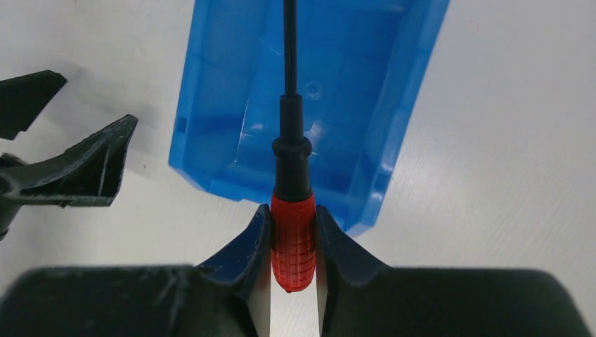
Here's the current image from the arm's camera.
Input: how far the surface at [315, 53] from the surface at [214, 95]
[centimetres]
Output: 11.6 centimetres.
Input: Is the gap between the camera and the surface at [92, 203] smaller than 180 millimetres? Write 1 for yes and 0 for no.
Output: 0
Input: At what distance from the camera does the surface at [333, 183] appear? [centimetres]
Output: 31.6 centimetres.
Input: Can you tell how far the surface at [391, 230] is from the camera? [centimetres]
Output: 32.3 centimetres.
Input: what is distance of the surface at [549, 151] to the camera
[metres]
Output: 0.284 metres.
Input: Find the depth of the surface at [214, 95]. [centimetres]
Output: 23.8 centimetres.
